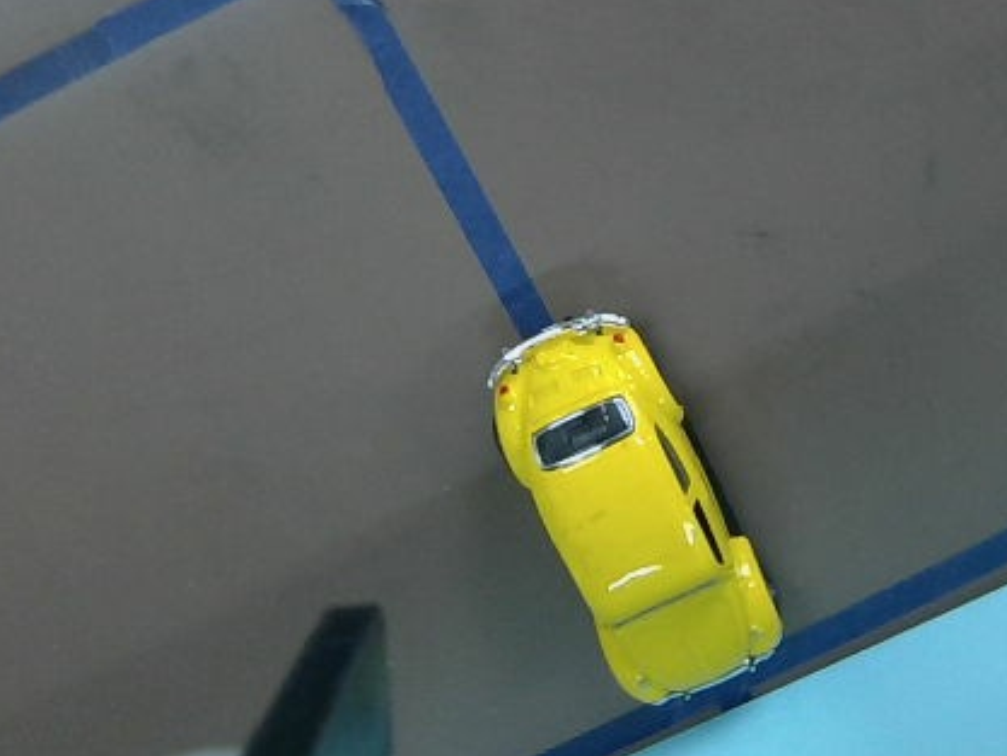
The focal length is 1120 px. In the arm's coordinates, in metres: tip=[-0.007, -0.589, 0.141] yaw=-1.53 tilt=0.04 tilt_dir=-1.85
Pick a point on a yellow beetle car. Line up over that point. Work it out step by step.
Yellow beetle car: at (588, 414)
Spot straight below the gripper: (663, 378)
Gap right in the picture: about -0.019 m
Gap up in the picture: about -0.005 m
Picture right, in the arm's axes = (cos(yaw), sin(yaw)) = (cos(-1.53), sin(-1.53)) = (0.041, -0.999)
Picture up, in the arm's axes = (-sin(yaw), cos(yaw)) = (0.999, 0.041)
Move = gap right * picture right + gap up * picture up = -0.019 * (0.041, -0.999) + (-0.005) * (0.999, 0.041) = (-0.006, 0.019) m
Goal = tip + move = (-0.007, -0.589) + (-0.006, 0.019) = (-0.013, -0.570) m
Distance to move = sqrt((-0.006)^2 + 0.019^2) = 0.01992 m
Already lined up (within 0.02 m)? 0.01992 < 0.02, so yes
